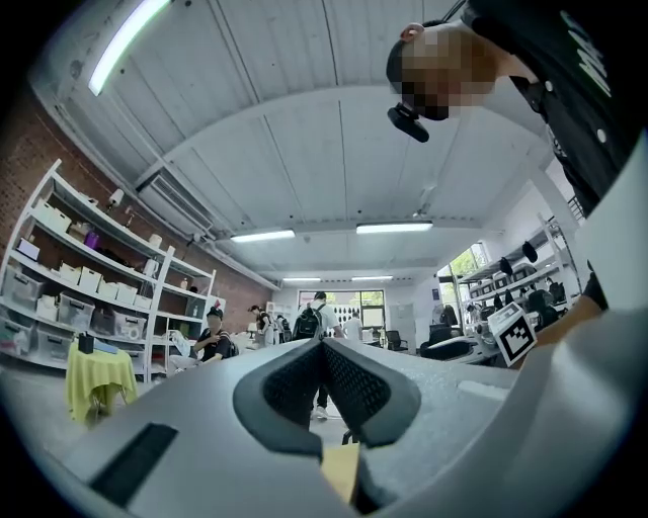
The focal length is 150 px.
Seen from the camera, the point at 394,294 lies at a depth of 5.40 m.
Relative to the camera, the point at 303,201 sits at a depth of 2.32 m.
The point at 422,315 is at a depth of 4.97 m.
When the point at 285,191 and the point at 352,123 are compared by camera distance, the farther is the point at 285,191.
